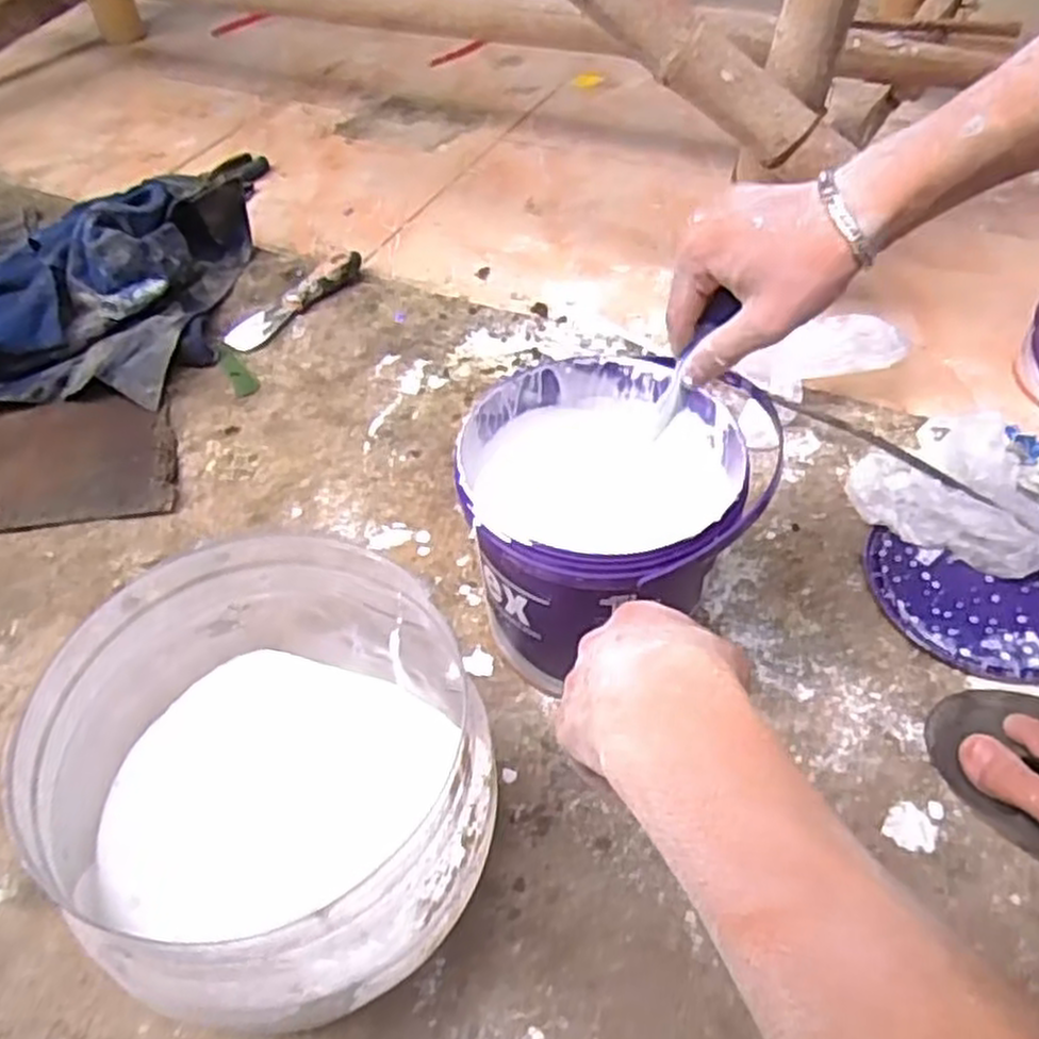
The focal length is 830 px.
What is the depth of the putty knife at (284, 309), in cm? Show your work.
Edges: (231, 349), (360, 255)
Actual size parallel to the image plane ≈ 18.4 cm
Size in the image = √((360 - 231)² + (349 - 255)²) = 160 px
Distance = focal length × actual size / size in the image = 830 × 18.4 / 160 = 95.4 cm
